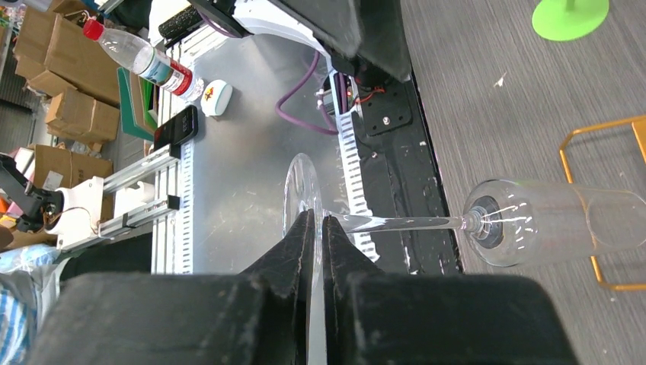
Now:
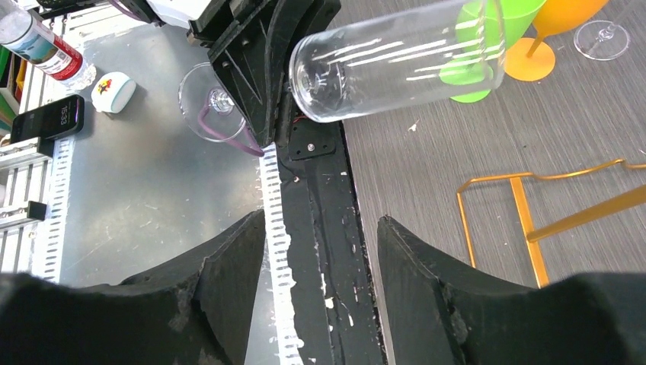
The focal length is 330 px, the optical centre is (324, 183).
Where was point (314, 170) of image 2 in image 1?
[391, 143]
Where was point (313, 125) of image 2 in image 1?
[387, 97]
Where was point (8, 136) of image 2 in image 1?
[152, 146]
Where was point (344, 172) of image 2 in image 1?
[423, 142]
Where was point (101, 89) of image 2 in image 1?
[207, 96]
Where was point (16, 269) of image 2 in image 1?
[166, 249]
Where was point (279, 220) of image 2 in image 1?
[361, 196]
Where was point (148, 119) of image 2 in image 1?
[244, 115]
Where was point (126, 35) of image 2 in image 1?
[222, 46]
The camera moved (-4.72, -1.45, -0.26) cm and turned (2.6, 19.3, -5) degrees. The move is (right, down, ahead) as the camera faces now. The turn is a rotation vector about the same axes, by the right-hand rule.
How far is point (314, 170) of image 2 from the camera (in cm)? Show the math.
In image 1: (391, 143)
Lens distortion: small
Corrected for the turn = (391, 143) rotated by (-2.6, -19.3, 5) degrees = (281, 160)
Disparity in x = 281 - 314 = -33 px
Pixels from centre = 281 - 324 = -43 px
Depth = (focal length * move right - pixels from centre * move ahead) / disparity = (330 * (-4.72) - (-43) * (-0.26)) / (-33) = (-1557.6 - 11.18) / (-33) = -1568.78 / (-33) = 47.5 cm
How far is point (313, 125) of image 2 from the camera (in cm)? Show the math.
In image 1: (387, 97)
Lens distortion: small
Corrected for the turn = (387, 97) rotated by (-2.6, -19.3, 5) degrees = (281, 115)
Disparity in x = 281 - 313 = -32 px
Pixels from centre = 281 - 324 = -43 px
Depth = (focal length * move right - pixels from centre * move ahead) / disparity = (330 * (-4.72) - (-43) * (-0.26)) / (-32) = (-1557.6 - 11.18) / (-32) = -1568.78 / (-32) = 49.0 cm
